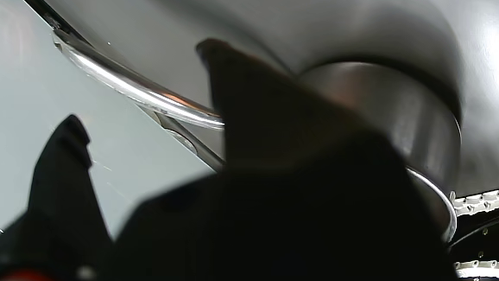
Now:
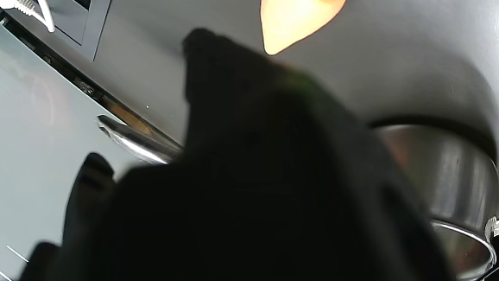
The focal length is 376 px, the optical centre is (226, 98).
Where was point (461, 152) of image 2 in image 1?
[420, 98]
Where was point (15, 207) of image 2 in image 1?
out of view
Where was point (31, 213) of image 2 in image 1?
out of view
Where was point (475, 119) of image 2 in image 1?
[437, 66]
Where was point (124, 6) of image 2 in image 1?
out of view
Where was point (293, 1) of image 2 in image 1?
out of view
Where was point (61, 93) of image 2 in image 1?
[30, 28]
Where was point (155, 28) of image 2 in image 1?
out of view
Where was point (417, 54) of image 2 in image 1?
out of view
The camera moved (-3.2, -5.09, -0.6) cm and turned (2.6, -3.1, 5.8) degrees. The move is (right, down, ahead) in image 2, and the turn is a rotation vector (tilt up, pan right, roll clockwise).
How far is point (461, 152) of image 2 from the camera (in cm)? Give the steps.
Same point in image 1: (420, 98)
Lens distortion: too large to triangulate
Estimated depth ≈ 26.3 cm
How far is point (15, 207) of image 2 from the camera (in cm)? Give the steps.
Same point in image 1: out of view, so can't triangulate
Estimated depth ≈ 46.0 cm
